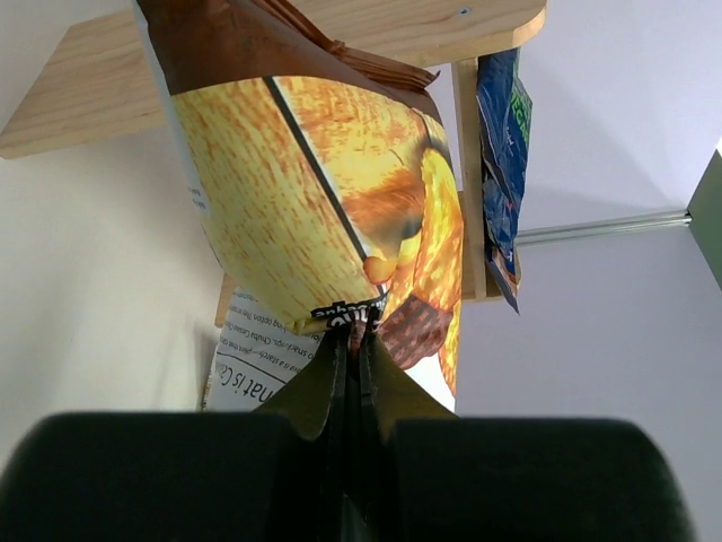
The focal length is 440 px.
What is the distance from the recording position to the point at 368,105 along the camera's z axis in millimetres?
134

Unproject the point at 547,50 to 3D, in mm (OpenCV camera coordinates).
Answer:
(306, -372, 720)

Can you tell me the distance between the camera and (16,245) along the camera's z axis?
0.405m

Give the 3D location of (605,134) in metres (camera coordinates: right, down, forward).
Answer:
(0.468, -0.271, 0.841)

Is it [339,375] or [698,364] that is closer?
[339,375]

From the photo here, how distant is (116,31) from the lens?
453 millimetres

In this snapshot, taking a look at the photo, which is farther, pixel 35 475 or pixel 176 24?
pixel 176 24

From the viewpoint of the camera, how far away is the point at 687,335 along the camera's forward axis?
89.3 centimetres

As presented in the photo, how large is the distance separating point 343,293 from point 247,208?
37 millimetres

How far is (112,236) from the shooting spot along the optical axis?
0.521 meters

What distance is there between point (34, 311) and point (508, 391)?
0.840 metres

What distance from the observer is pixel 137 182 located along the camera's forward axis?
573 mm

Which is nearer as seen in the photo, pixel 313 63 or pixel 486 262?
pixel 313 63

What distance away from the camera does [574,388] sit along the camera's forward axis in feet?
2.968

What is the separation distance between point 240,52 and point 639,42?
2.674ft

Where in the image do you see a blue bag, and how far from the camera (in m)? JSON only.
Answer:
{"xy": [504, 169], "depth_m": 0.362}

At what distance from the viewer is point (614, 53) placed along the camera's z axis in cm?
71.6

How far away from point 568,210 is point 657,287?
0.250 meters
